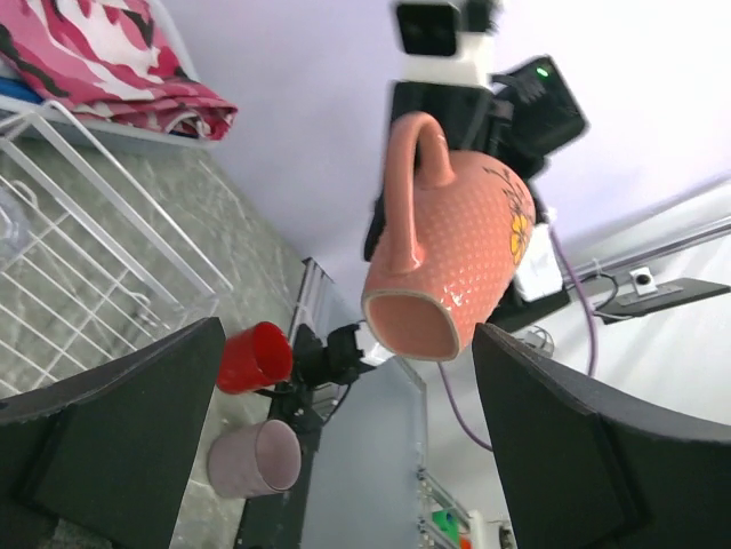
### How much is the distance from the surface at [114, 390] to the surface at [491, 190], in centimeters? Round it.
19 centimeters

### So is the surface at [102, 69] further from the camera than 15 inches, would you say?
Yes

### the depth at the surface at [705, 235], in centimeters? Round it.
87 centimeters

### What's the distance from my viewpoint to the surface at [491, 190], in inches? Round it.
9 inches

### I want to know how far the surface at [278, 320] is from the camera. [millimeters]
816 millimeters

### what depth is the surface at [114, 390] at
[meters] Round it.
0.09 meters

